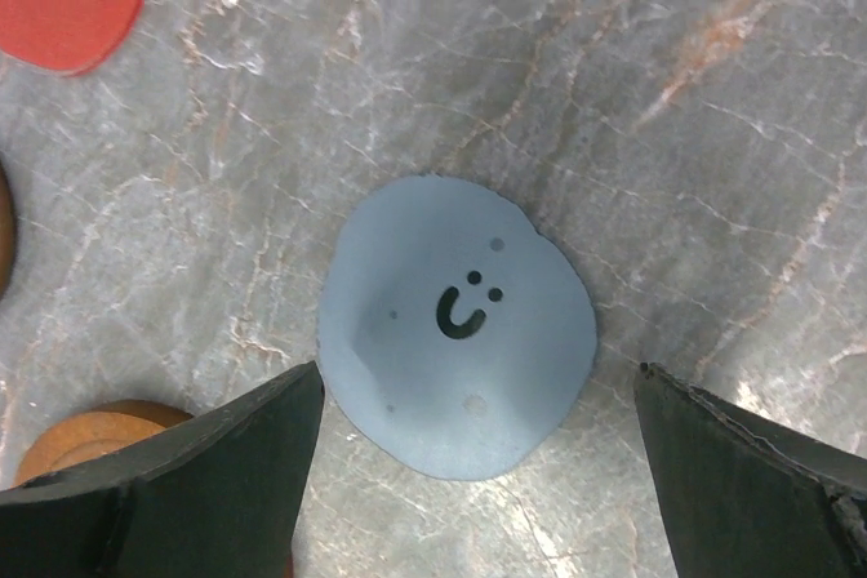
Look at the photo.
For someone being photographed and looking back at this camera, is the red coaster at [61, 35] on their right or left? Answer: right
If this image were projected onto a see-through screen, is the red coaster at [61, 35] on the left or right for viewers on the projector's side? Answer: left
